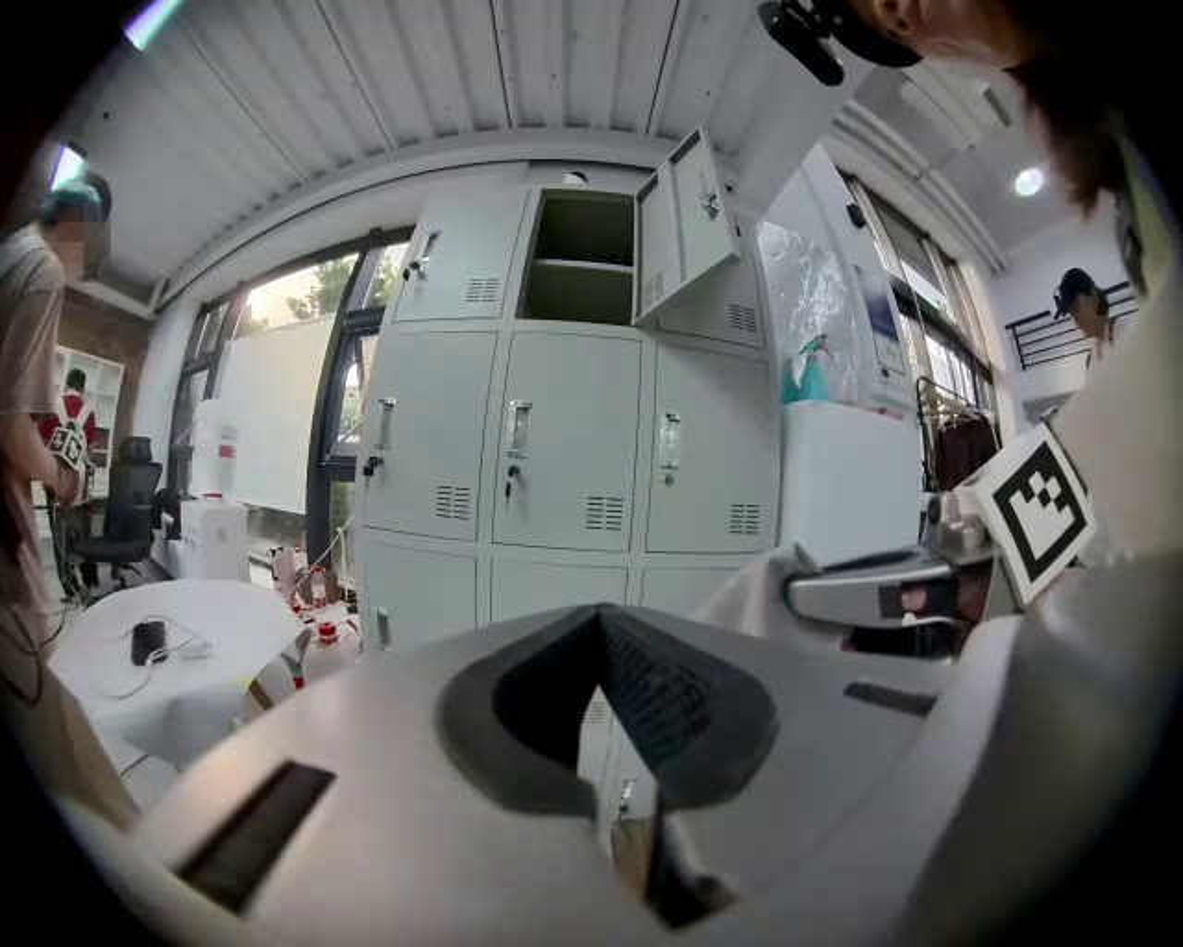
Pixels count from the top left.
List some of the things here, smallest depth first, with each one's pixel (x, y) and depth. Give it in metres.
white cabinet: [409, 598], 0.488 m
white cabinet: [518, 589], 0.503 m
gray metal locker: [429, 393], 0.510 m
white cabinet: [671, 590], 0.519 m
gray metal locker: [570, 426], 0.523 m
gray metal locker: [457, 263], 0.524 m
gray metal locker: [714, 481], 0.536 m
gray metal locker: [725, 304], 0.557 m
teal spray bottle: [812, 383], 0.597 m

